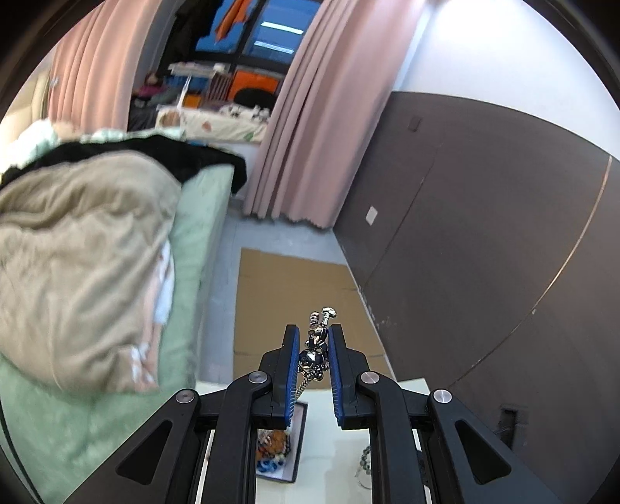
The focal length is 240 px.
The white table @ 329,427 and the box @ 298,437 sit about 79 millimeters from each other.
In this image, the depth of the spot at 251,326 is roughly 954 millimeters.
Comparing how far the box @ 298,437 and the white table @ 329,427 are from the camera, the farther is the white table.
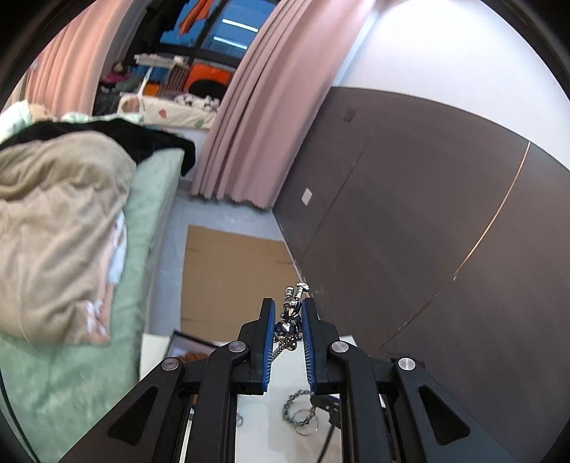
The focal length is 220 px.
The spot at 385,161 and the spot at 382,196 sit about 169 millimeters from each other.
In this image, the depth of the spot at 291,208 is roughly 1599 millimeters.
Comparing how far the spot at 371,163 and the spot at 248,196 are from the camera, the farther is the spot at 248,196.
